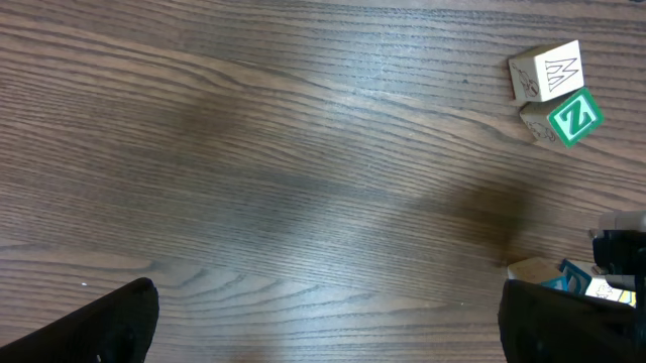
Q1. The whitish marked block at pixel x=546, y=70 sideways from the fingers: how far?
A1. It's 14.2 centimetres right.

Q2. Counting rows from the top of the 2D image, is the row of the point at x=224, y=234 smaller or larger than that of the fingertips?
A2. The row number is smaller for the point at x=224, y=234.

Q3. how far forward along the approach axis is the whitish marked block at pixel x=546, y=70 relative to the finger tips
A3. Roughly 14.6 centimetres ahead of the tips.

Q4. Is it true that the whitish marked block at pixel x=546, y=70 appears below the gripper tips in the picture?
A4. No.

